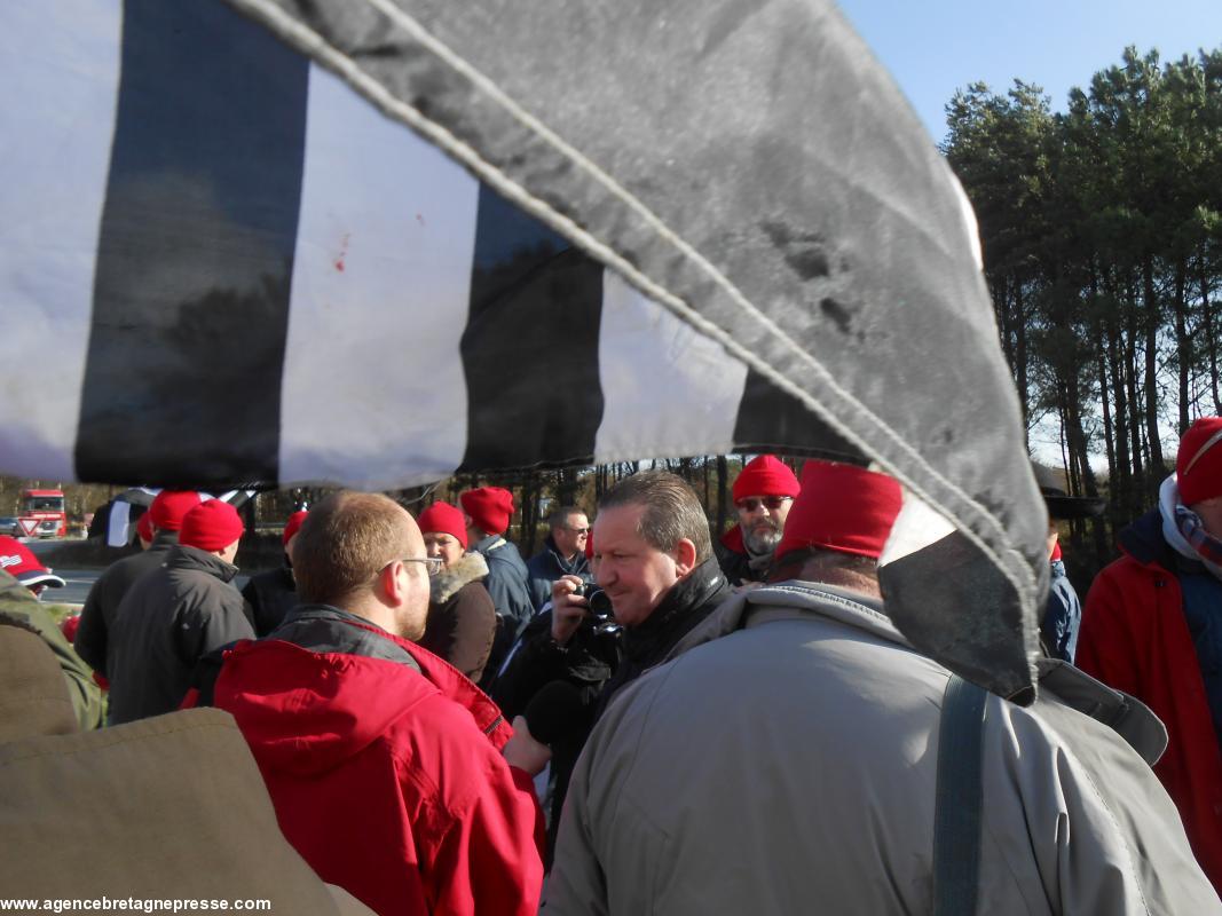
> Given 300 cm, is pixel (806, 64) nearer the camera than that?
yes
